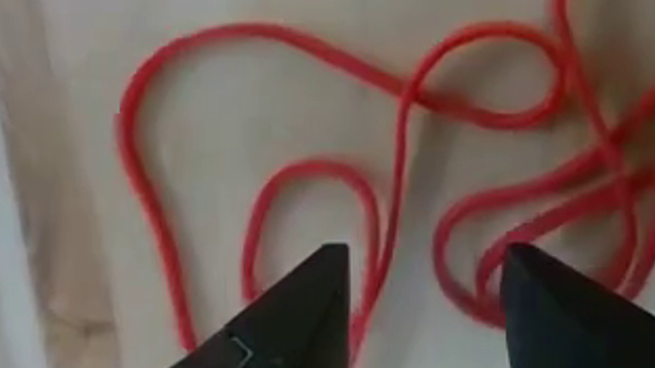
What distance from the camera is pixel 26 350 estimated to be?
0.456 feet

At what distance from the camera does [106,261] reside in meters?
0.13

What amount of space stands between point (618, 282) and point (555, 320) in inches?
1.55

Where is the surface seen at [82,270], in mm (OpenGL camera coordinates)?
(-45, -16, -130)

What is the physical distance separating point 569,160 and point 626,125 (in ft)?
0.03

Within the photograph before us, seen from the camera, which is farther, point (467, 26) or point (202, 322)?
point (202, 322)

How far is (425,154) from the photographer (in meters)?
0.11

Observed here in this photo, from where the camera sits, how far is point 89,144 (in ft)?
0.40

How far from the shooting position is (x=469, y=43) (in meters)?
0.10

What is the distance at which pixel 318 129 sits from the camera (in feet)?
0.37

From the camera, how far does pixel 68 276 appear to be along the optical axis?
132 mm

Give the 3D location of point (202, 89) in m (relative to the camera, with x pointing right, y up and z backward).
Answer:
(-0.021, 0.016, -0.115)

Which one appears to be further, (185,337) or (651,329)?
(185,337)

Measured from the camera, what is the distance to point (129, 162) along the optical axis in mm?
120

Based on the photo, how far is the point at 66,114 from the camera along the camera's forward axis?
12.0 centimetres

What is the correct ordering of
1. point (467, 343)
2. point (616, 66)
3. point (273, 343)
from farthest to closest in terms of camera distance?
point (467, 343) → point (616, 66) → point (273, 343)

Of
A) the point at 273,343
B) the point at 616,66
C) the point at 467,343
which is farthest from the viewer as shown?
the point at 467,343

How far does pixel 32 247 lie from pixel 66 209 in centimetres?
1.1

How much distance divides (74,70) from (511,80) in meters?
0.07

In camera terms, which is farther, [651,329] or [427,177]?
[427,177]

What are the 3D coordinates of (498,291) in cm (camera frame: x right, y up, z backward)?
(3.0, -1.9, -11.8)

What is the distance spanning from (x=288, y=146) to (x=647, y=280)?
0.07m

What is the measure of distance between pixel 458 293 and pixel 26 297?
82 millimetres
